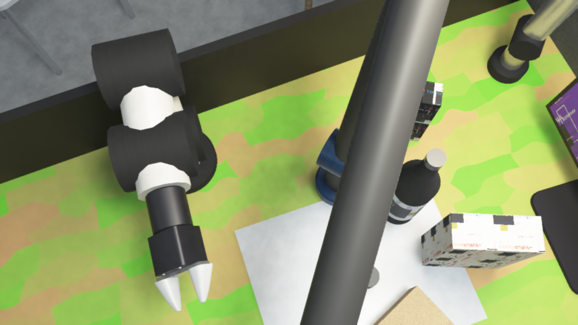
Work out how far the point at (575, 243) is from the bottle at (416, 186). Give it in mm.

~423 mm

checking depth order, the point at (575, 243) or the bottle at (416, 186) nearer the camera?

the bottle at (416, 186)

Estimate depth: the point at (538, 67). Give it in mm.

~1161 mm

The box at (482, 240) or the point at (110, 37): which one is nearer the camera?

the box at (482, 240)

I want to know how far the point at (244, 109) is from the camera. Give it in mm.

~1130 mm

Depth estimate for the point at (517, 64), please. Give it in mm.

~1095 mm

From the camera's point of view, is the point at (534, 48) more than 500 mm away?

yes

Need depth of the point at (329, 199) from the camera. Give it in mm.

~1024 mm

